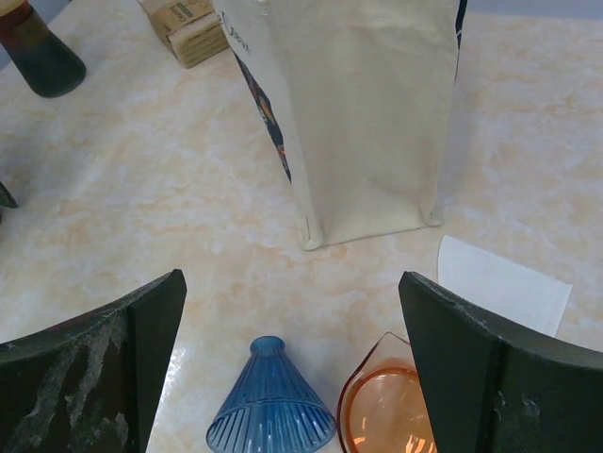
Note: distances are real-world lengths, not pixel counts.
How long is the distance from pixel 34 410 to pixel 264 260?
32.7 centimetres

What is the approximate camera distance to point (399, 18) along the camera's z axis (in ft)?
0.712

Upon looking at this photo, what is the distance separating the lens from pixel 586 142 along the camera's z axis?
1.325 feet

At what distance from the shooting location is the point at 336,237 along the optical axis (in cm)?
38.3

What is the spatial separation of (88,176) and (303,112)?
37.5 centimetres

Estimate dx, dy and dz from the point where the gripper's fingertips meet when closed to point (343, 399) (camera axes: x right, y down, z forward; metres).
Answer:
(0.027, 0.075, 0.056)

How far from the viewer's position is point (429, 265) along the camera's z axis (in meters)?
0.361

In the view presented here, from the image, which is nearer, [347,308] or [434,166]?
[434,166]

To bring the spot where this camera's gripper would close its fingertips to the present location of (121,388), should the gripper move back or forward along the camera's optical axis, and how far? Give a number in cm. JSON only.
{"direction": "back", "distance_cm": 5.5}

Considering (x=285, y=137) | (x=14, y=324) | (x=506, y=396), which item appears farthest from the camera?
(x=14, y=324)

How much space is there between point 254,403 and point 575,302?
0.291m

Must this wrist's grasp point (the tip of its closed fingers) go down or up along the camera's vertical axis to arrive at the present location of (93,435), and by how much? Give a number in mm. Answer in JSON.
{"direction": "down", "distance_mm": 26}

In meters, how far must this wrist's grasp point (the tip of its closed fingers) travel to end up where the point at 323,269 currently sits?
0.229

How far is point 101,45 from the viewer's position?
2.090ft

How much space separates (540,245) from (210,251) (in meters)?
0.335

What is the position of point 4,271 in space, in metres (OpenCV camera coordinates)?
(-0.352, 0.049, 0.432)

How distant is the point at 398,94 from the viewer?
0.872 ft

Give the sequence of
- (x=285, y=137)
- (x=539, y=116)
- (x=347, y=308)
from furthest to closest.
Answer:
(x=539, y=116), (x=347, y=308), (x=285, y=137)

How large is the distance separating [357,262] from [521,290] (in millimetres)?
152

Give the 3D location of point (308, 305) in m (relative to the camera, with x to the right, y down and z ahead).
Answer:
(0.007, 0.074, 0.360)

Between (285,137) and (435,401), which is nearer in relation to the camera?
(435,401)

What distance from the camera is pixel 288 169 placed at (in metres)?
0.355

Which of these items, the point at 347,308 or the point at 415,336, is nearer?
the point at 415,336

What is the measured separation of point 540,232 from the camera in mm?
361

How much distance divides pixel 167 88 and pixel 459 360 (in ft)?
1.883

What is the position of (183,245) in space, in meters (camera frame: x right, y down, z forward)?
(-0.132, 0.018, 0.414)

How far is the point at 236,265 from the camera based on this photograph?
0.392 meters
